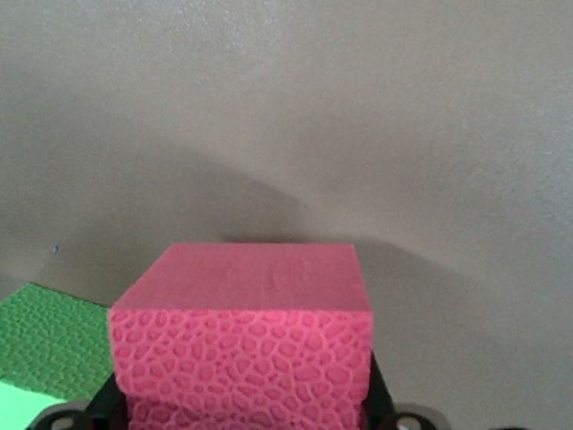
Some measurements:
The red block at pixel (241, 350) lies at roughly 129 millimetres from the camera.
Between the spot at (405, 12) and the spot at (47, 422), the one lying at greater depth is the spot at (405, 12).
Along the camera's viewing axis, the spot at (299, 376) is 130 millimetres out.
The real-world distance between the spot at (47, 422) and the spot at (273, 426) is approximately 50 millimetres.
